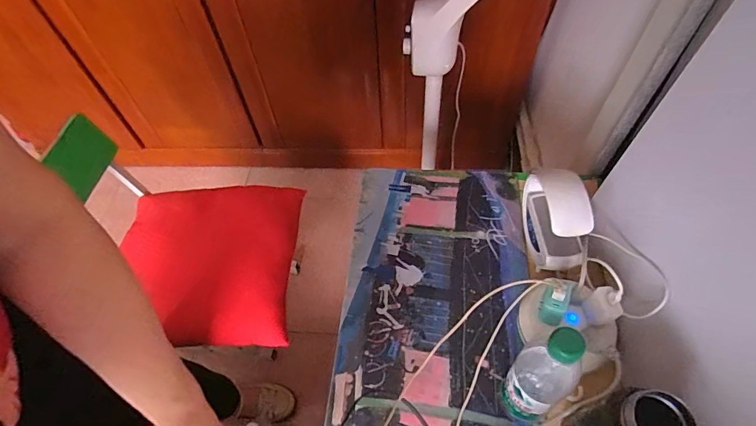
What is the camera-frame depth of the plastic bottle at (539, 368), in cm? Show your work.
Opposite edges: (503, 405), (586, 341)
Actual size across the line of sight ≈ 12.1 cm
Apparent size = √((586 − 503)² + (405 − 341)²) = 105 px
Focal length ≈ 410 px
Depth = focal length × actual size / apparent size = 410 × 12.1 / 105 = 47.2 cm
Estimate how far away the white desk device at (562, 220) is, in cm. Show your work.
Opposite edges: (557, 169), (557, 271)
Actual size across the line of sight ≈ 15.6 cm
Apparent size = 271 − 169 = 102 px
Depth = focal length × actual size / apparent size = 410 × 15.6 / 102 = 62.7 cm
